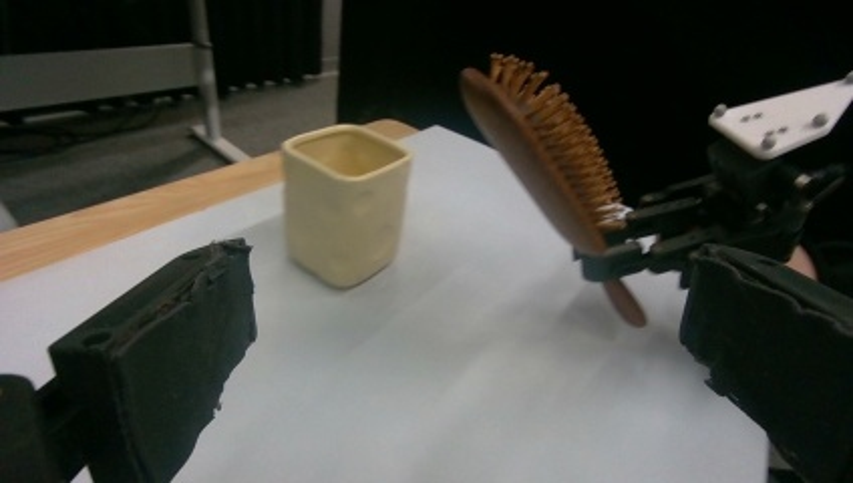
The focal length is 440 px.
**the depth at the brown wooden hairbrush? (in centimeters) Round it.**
25 cm.

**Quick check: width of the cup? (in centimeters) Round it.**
10 cm.

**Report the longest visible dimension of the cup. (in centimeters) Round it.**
14 cm.

